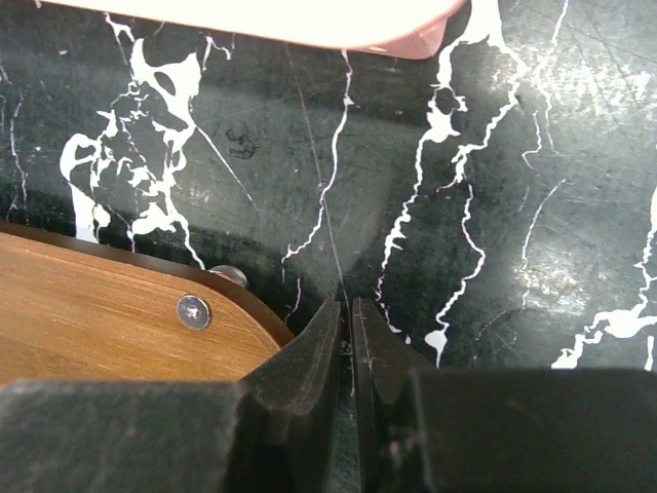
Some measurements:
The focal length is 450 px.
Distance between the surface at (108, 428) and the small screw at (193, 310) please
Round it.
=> around 0.13 m
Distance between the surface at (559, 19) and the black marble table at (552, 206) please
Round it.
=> around 0.05 m
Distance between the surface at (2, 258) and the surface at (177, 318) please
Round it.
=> around 0.08 m
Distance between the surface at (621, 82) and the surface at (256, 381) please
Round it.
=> around 0.12 m
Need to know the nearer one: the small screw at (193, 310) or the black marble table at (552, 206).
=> the black marble table
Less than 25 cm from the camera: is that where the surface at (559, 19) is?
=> yes
